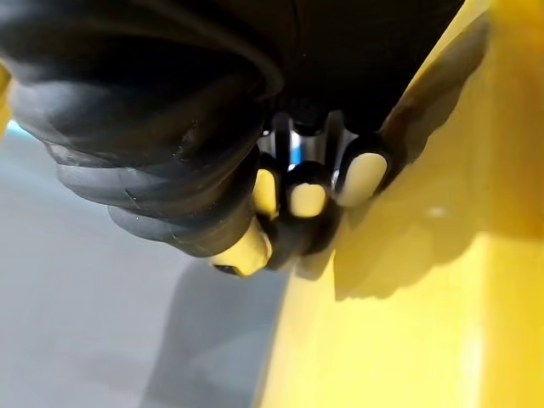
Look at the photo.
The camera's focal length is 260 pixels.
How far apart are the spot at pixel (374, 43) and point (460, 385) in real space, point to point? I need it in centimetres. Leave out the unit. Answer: 10.3
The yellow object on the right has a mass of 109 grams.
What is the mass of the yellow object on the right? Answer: The yellow object on the right has a mass of 109 grams.
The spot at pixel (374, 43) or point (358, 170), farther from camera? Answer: point (358, 170)
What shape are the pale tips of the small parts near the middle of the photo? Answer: Rounded ovals
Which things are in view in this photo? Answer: Black ridged part, pale-tipped fingers, yellow surface, grey surface
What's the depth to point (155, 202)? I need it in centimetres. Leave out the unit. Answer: 7.9
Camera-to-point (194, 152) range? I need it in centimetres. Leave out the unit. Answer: 7.1
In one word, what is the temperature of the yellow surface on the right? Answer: Unknown
